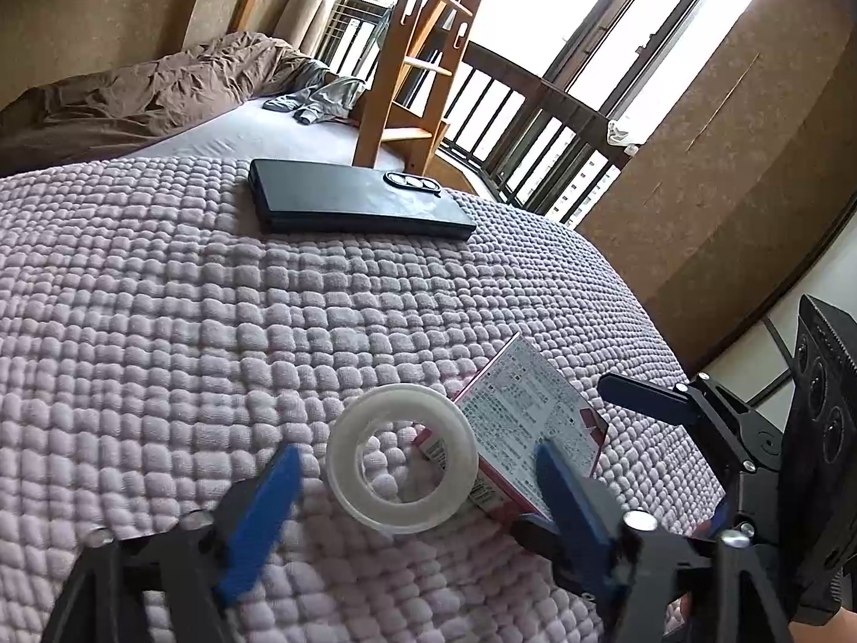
Would `dist(the white tape roll at (393, 401)) < dist(the wooden bunk ladder at (417, 128))` evaluate to true, with dist measured from the camera?
a. yes
b. no
a. yes
Of the wooden bunk ladder at (417, 128) and the white tape roll at (393, 401), is the wooden bunk ladder at (417, 128) the one that isn't nearer the camera?
a. yes
b. no
a. yes
